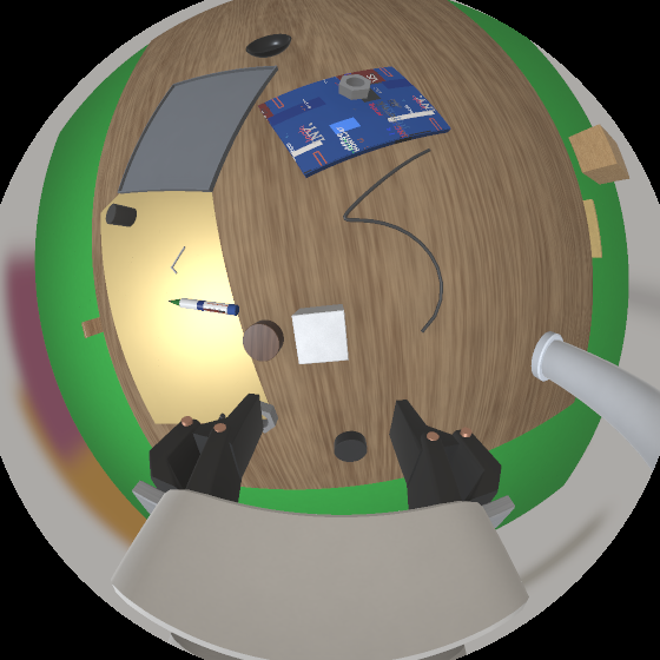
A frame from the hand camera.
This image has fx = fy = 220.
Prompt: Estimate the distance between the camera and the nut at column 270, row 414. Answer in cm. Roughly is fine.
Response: 27 centimetres

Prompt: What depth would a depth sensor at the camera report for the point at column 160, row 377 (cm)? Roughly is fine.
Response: 29 centimetres

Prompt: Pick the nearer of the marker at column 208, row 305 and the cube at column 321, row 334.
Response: The cube

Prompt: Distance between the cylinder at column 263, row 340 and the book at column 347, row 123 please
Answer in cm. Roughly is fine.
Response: 29 centimetres

